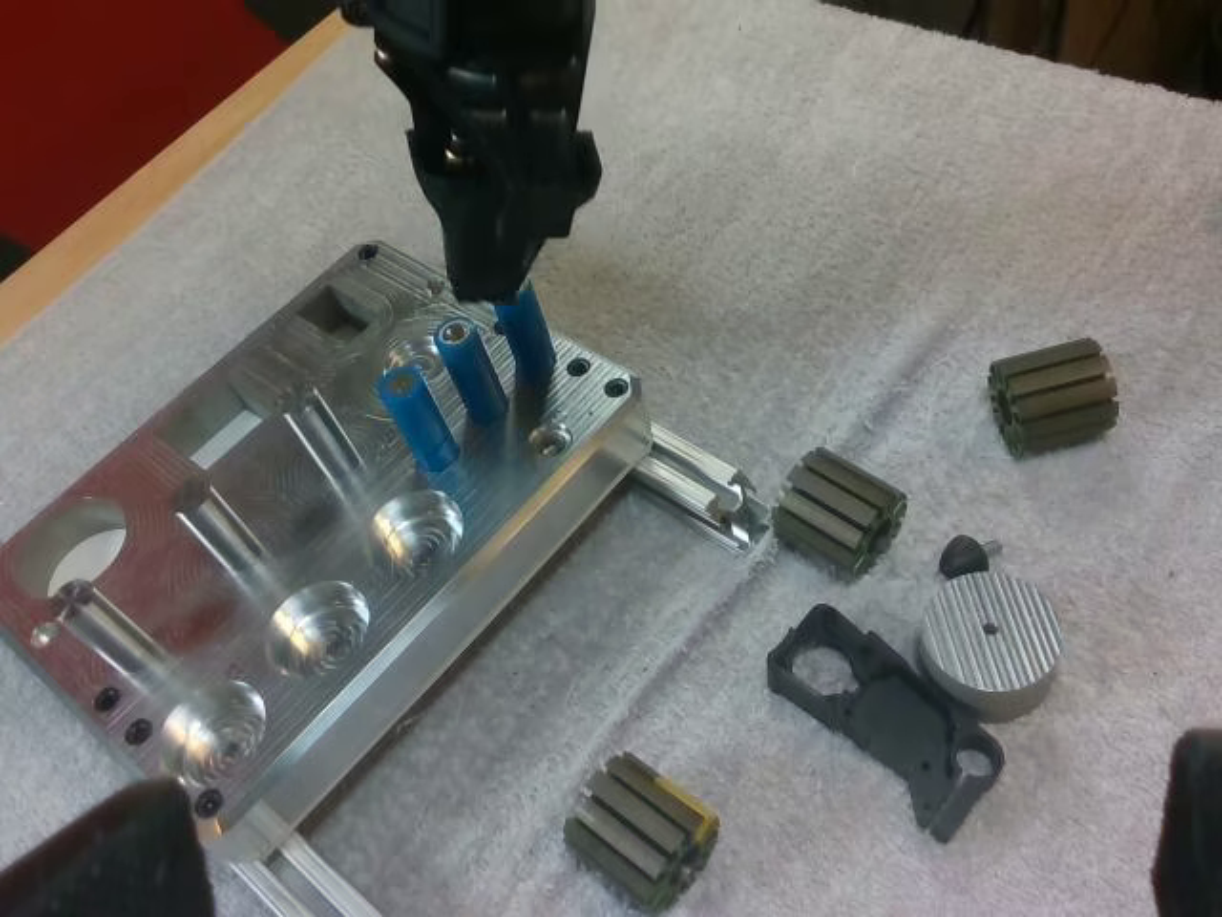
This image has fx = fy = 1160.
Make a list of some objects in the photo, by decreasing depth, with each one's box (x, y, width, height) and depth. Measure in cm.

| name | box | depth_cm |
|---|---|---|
| dark grooved cylinder | [989, 338, 130, 119] | 46.2 |
| blue metal cylinder | [495, 281, 61, 107] | 45.6 |
| dark grooved cylinder | [773, 449, 134, 126] | 44.8 |
| black thumb screw | [939, 535, 62, 44] | 44.8 |
| silver metal plate | [0, 245, 651, 615] | 44.7 |
| blue metal cylinder | [435, 317, 73, 109] | 44.0 |
| blue metal cylinder | [378, 367, 80, 105] | 43.2 |
| black plastic bracket | [768, 606, 236, 236] | 42.0 |
| silver ridged metal disc | [920, 573, 144, 149] | 41.1 |
| dark grooved cylinder | [563, 753, 157, 158] | 38.7 |

